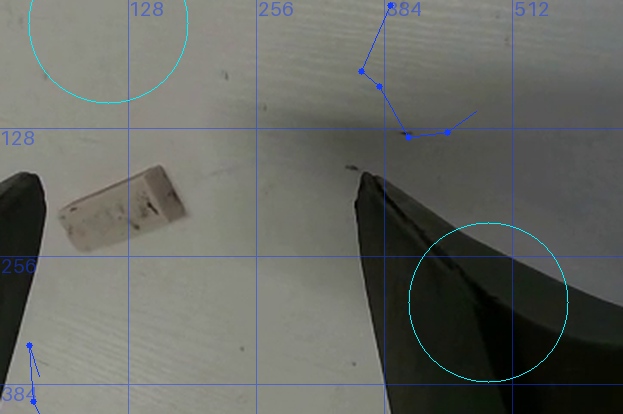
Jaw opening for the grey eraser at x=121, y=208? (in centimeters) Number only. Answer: 2.1
